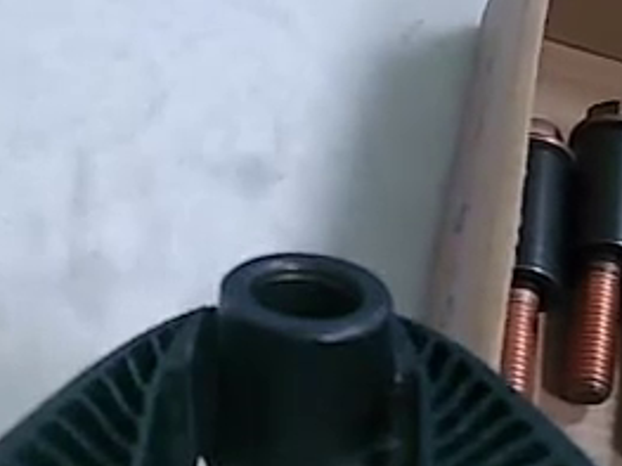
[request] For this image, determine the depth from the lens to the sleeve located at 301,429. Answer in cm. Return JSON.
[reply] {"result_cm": 12.7}
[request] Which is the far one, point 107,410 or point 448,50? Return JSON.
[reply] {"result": "point 448,50"}
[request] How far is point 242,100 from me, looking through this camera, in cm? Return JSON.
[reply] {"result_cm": 25.4}
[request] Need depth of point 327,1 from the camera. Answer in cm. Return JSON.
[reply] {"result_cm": 28.0}
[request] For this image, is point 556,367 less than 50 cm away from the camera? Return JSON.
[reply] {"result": true}
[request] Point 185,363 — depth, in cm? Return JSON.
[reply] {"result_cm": 12.4}
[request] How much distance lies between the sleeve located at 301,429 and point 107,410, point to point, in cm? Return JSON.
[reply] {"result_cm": 2.4}
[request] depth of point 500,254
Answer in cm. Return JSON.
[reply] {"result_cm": 17.6}
